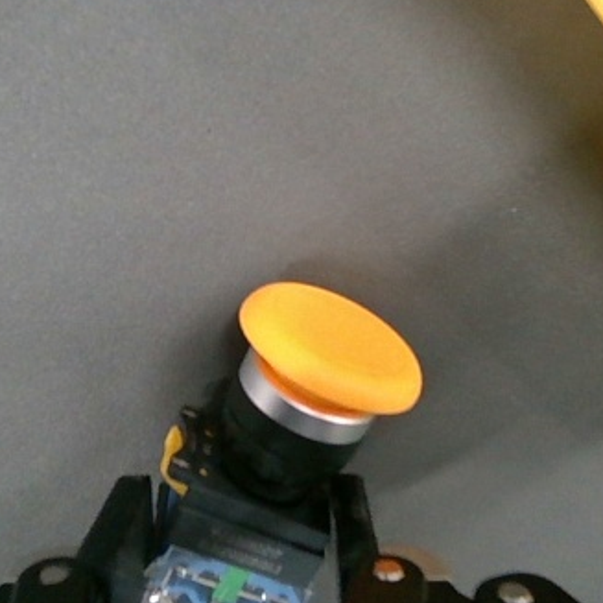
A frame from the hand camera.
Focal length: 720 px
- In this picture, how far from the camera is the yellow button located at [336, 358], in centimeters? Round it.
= 14
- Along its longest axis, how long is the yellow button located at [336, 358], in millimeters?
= 39
